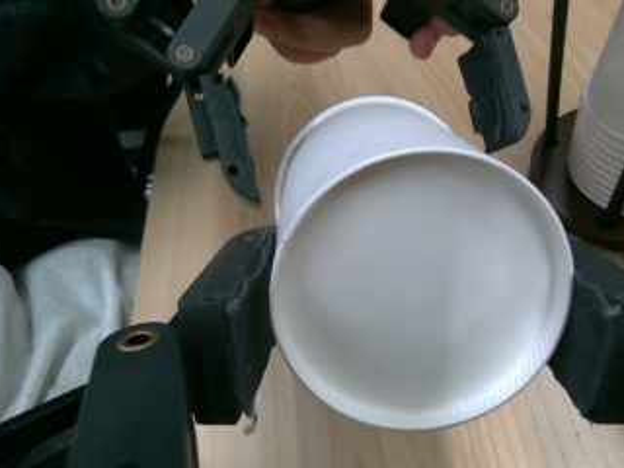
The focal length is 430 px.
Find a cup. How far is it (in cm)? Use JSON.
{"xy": [422, 301], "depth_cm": 7.9}
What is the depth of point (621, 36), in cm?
17.2
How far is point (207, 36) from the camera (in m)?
0.13
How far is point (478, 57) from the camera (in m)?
0.16
